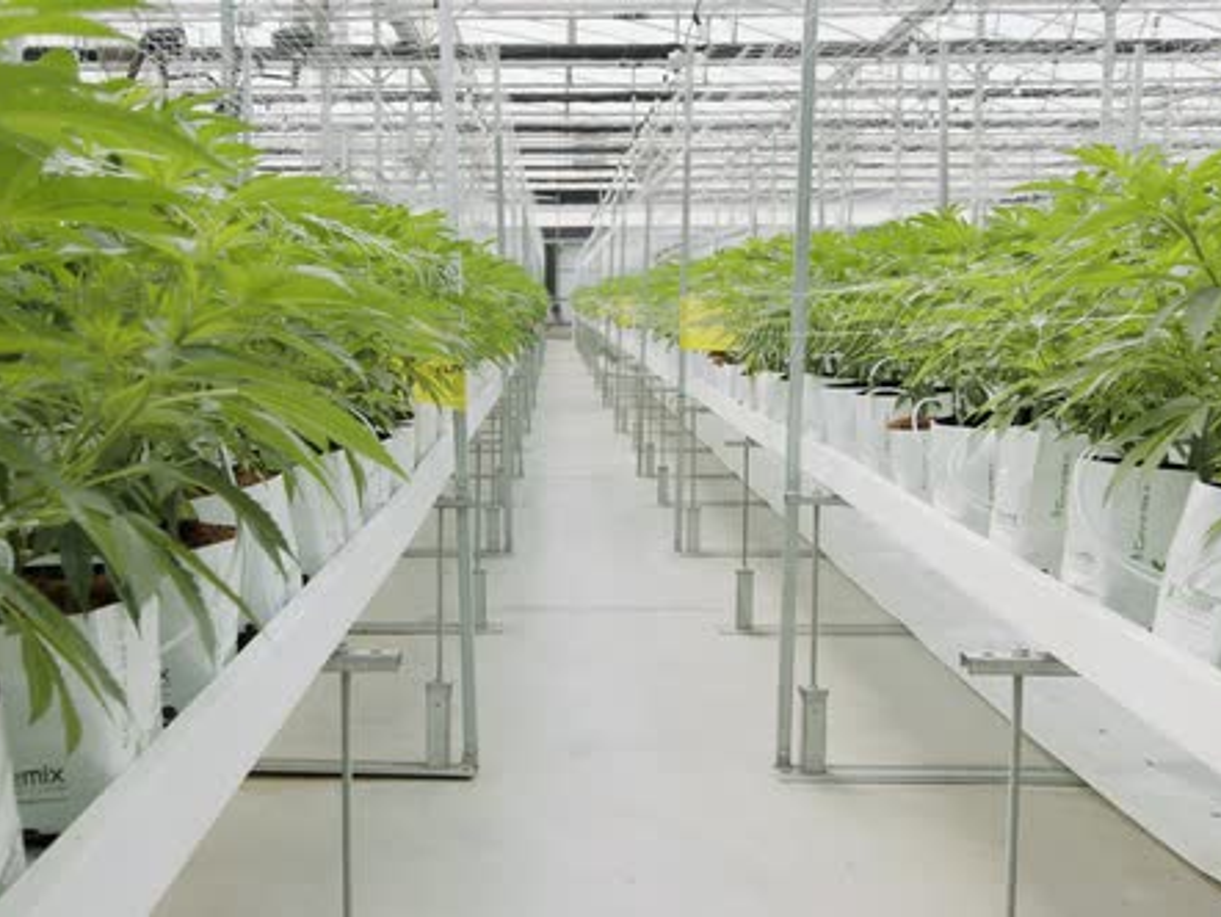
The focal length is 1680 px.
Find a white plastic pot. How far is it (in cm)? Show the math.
Position in the image: (100, 719)
Edges: (45, 832), (95, 609)
Span in the image = sqrt((95 - 45)^2 + (832 - 609)^2) = 229 px
Physical span ≈ 24.3 cm
Depth = focal length * physical span / span in the image = 1680 * 24.3 / 229 = 178.3 cm
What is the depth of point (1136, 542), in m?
2.666
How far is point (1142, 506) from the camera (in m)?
2.662
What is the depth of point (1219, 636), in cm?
228.2
